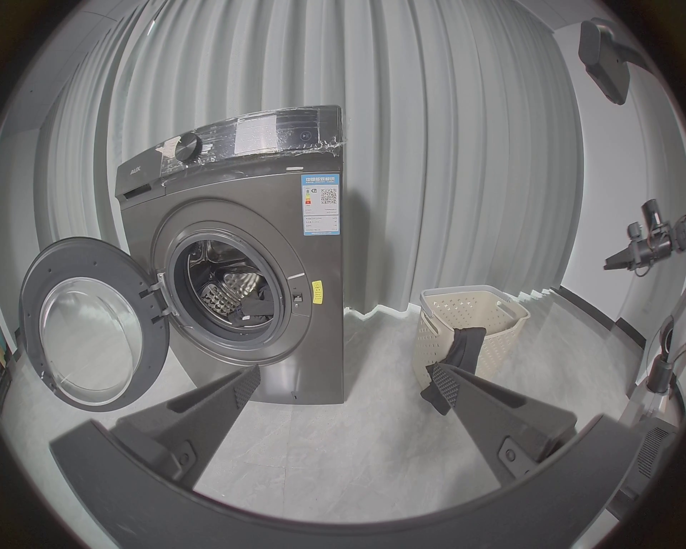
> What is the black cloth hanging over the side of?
The plastic basket
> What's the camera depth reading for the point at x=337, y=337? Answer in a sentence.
Along the camera's viewing axis, the point at x=337, y=337 is 438 millimetres out.
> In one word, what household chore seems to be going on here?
Laundry
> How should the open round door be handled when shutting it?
Swing it gently on its hinge and press until it latches, making sure no fabric is caught in the opening.
